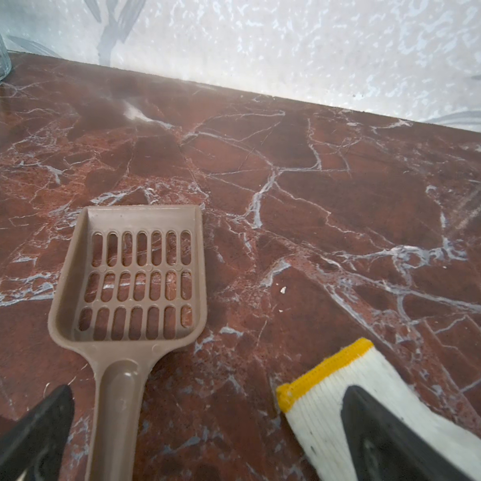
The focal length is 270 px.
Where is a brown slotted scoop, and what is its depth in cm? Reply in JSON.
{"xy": [128, 309], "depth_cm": 17.7}
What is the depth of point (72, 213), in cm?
22.7
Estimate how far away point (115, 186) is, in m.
0.248
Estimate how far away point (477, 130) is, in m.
0.375
